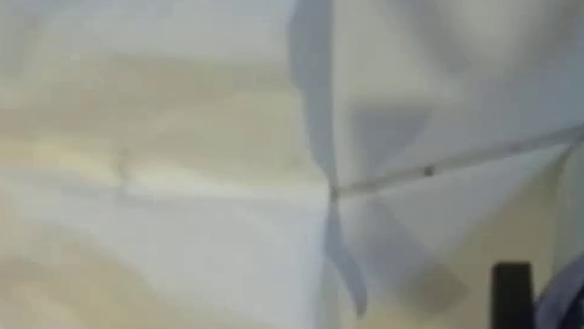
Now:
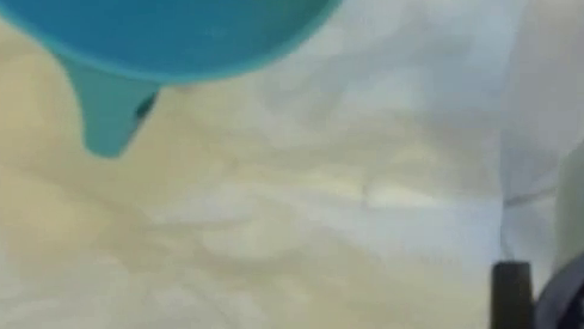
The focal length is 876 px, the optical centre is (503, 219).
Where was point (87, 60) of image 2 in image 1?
out of view
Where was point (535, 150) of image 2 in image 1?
[376, 117]
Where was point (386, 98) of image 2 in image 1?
[115, 32]
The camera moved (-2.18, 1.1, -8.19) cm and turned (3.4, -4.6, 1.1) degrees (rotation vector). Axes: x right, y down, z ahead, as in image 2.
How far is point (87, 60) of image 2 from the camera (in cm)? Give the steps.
Same point in image 1: out of view, so can't triangulate
Depth: about 18.6 cm
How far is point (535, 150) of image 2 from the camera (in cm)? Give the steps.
Same point in image 1: (376, 117)
Lens distortion: small
With the camera's turn undone = (376, 117) rotated by (-3.4, 4.6, -1.1) degrees = (446, 172)
Disparity in x = 446 - 535 = -89 px
Pixels from centre = 446 - 503 = -57 px
Depth = (focal length * move right - pixels from centre * move ahead) / disparity = (876 * (-2.18) - (-57) * (-8.19)) / (-89) = (-1909.68 - 466.83) / (-89) = -2376.51 / (-89) = 26.7 cm
